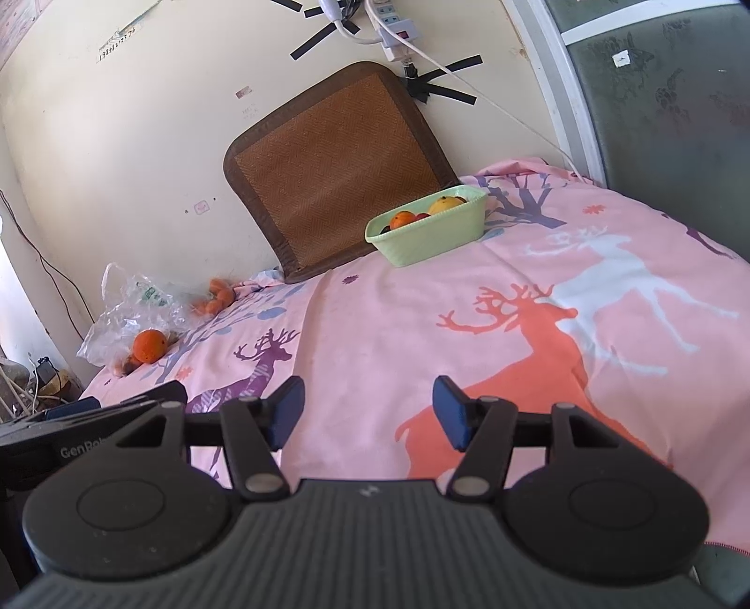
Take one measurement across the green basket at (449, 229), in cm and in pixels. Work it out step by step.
True size ≈ 15.0 cm
Opposite edges: (376, 246), (484, 205)
Apparent size = √((484 − 376)² + (246 − 205)²) = 116 px
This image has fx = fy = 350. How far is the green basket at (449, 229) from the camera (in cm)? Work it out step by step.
Depth = focal length × true size ÷ apparent size = 350 × 15.0 ÷ 116 = 45.3 cm
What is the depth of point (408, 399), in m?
0.244
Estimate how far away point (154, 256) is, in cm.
72.6
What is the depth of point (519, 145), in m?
0.605
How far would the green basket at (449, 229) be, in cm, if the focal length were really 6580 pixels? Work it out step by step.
Depth = focal length × true size ÷ apparent size = 6580 × 15.0 ÷ 116 = 850.9 cm
